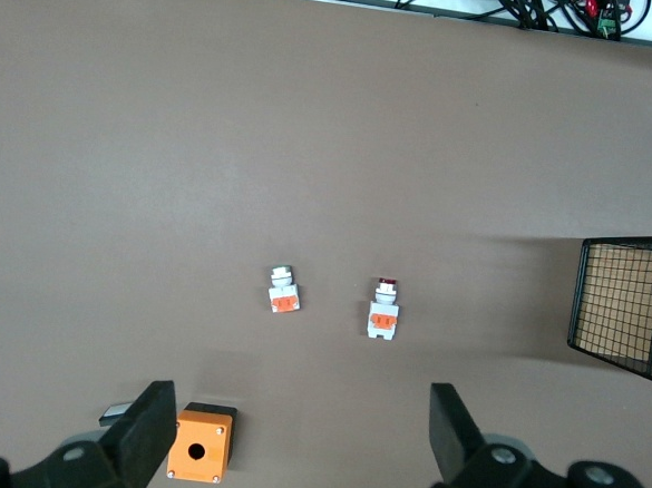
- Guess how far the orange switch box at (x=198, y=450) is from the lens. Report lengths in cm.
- The orange switch box at (x=198, y=450) sits about 56.6 centimetres away.
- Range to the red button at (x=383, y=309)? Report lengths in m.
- Estimated at 0.584 metres.
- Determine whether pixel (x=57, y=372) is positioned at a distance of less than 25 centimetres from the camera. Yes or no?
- no
